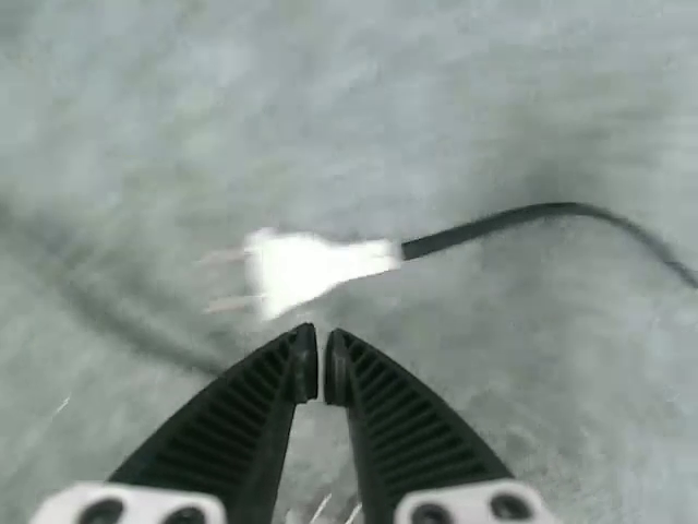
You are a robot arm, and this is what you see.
Query: Pixel column 101, row 170 is how far from the camera? (Unit: millimetres)
Result: approx. 130 mm
Query: I'm trying to figure out if pixel column 16, row 366 or pixel column 20, row 117 is closer to the camera. Which?
Result: pixel column 20, row 117
Query: Give me the range from the camera to the loose white plug @ column 310, row 268. (Unit: millimetres)
Result: approx. 151 mm
